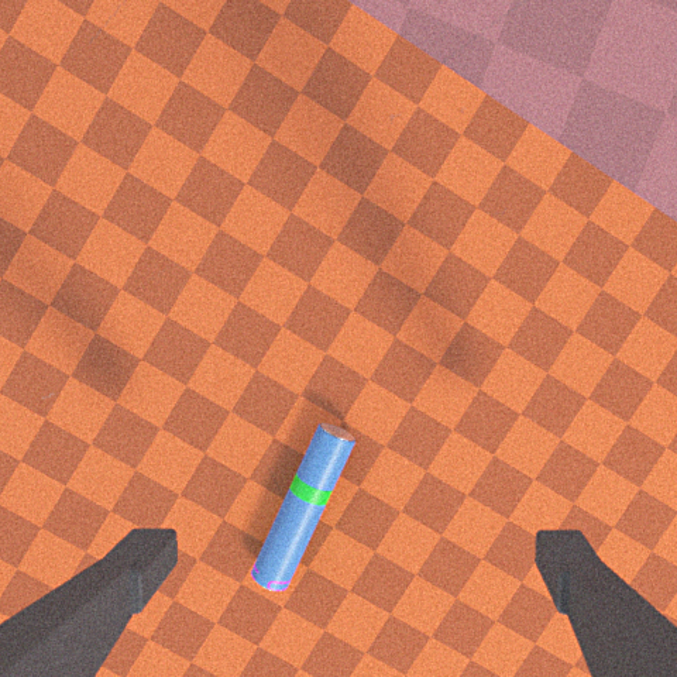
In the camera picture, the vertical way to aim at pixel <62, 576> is down.
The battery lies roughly 1.1 inches from the fingertips.
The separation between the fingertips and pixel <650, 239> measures 4.3 inches.
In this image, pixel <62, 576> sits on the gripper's left.
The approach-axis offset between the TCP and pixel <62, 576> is 1.3 inches.
